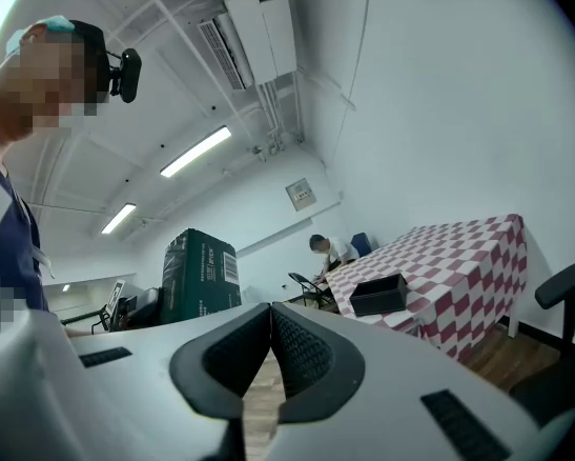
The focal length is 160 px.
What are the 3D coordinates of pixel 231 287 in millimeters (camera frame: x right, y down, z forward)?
(-67, 71, 181)

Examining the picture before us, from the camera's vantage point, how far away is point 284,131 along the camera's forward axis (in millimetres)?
2721

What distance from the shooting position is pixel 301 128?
9.085ft

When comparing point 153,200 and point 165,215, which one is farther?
point 165,215

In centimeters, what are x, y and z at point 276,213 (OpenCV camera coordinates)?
(-21.4, -35.7, 323.9)

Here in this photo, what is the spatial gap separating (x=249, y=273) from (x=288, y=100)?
337.4 centimetres

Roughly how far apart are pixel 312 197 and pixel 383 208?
1.56 metres

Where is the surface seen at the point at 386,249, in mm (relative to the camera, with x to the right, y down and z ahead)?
(827, 165, 1232)

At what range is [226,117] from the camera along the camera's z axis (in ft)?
6.64

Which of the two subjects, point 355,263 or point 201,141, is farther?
point 201,141

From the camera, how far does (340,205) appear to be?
310.4 centimetres

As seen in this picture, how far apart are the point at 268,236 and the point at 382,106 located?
9.092ft

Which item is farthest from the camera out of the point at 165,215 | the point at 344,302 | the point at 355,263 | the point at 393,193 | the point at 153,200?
the point at 165,215

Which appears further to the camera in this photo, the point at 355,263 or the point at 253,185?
the point at 253,185

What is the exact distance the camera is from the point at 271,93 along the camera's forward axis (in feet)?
5.95

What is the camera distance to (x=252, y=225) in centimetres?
328.0

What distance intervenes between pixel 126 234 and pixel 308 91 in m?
5.56

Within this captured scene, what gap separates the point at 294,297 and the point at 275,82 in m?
3.82

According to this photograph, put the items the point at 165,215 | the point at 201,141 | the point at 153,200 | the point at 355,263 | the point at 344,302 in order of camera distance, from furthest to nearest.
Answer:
1. the point at 165,215
2. the point at 153,200
3. the point at 201,141
4. the point at 355,263
5. the point at 344,302

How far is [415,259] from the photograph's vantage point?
0.79 meters

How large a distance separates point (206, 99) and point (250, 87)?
0.67 m

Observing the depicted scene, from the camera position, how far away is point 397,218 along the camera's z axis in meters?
1.60

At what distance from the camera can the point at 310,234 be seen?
10.520ft
